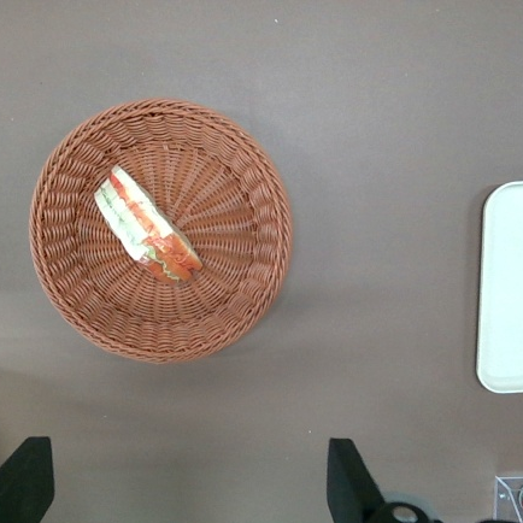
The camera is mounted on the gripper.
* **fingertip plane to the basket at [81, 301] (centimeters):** 40
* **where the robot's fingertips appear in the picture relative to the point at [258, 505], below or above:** above
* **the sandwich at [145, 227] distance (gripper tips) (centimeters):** 33
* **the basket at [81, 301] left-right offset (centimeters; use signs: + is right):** -16
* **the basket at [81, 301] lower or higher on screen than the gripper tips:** higher
